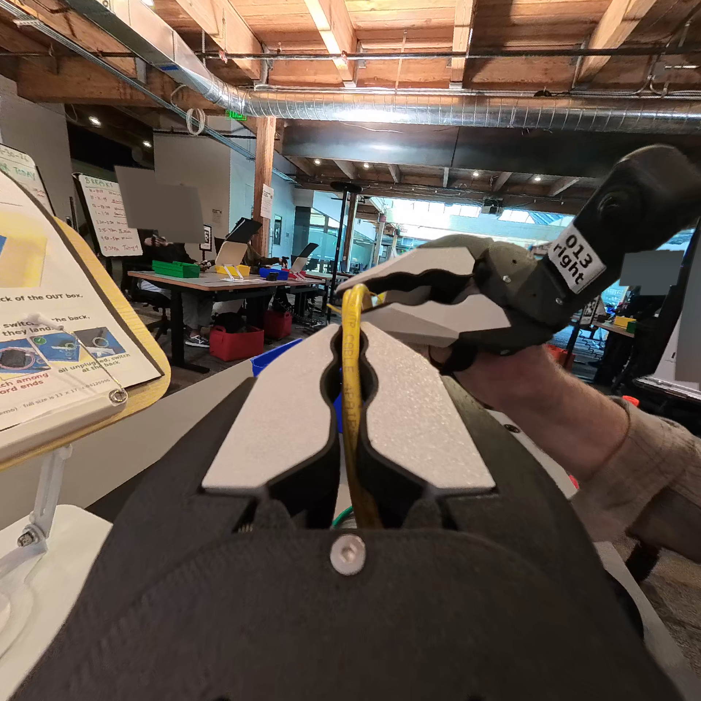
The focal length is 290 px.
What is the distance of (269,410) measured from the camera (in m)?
0.08

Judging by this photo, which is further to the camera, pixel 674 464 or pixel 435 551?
pixel 674 464

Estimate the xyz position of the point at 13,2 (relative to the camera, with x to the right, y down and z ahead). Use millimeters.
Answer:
(-3253, -3359, 2838)

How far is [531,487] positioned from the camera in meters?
0.06

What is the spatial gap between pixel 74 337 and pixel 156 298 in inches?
113.60

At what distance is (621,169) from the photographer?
0.15m

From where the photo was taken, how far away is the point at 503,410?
0.829ft

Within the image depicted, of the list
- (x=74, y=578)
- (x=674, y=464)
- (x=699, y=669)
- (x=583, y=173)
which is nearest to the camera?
(x=674, y=464)

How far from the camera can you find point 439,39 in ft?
10.37

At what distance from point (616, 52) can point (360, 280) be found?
3.78 metres

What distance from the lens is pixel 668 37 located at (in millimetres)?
2729

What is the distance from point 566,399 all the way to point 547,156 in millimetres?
4550

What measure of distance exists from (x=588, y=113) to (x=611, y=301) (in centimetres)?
220.2

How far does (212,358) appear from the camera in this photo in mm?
2742

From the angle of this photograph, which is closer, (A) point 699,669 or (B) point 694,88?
(A) point 699,669

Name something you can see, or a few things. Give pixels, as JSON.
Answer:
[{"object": "yellow ethernet cord", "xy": [351, 383]}]

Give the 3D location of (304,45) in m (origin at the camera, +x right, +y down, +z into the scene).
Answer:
(-0.560, -3.704, 3.566)

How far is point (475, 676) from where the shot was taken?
38mm
